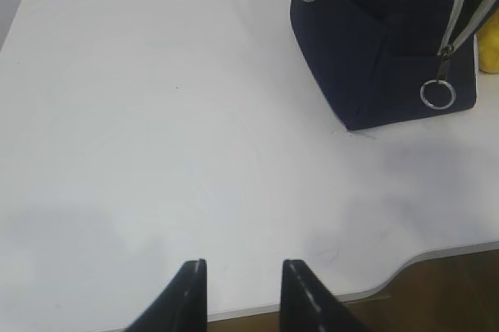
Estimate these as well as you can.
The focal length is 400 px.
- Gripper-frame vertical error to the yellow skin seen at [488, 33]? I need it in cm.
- 7.0 centimeters up
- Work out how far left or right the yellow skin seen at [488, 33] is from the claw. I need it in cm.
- 24.0 centimeters right
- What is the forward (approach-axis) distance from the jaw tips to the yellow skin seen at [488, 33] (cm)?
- approximately 32.4 centimeters
